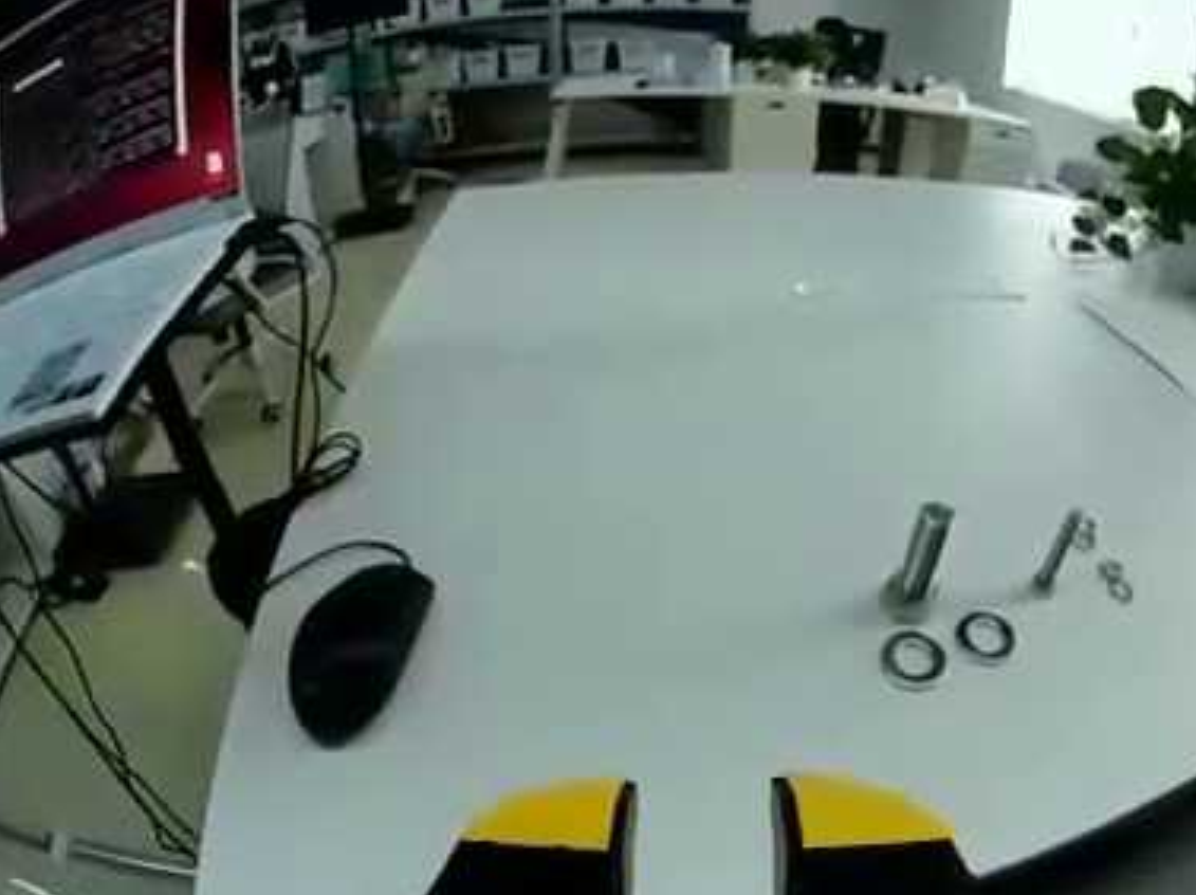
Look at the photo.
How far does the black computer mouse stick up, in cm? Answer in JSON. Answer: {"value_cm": 3.4}
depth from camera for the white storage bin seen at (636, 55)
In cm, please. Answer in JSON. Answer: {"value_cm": 426.2}
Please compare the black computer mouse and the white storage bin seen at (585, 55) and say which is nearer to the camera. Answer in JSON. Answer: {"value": "black computer mouse"}
